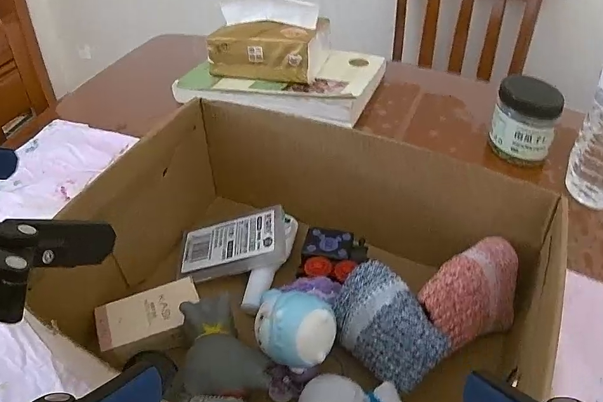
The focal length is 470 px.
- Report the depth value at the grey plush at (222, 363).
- About 27.1 centimeters.
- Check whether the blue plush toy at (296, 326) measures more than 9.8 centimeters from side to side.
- Nope.
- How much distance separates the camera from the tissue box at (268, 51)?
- About 50.8 centimeters.
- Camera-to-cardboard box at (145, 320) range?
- About 31.1 centimeters.
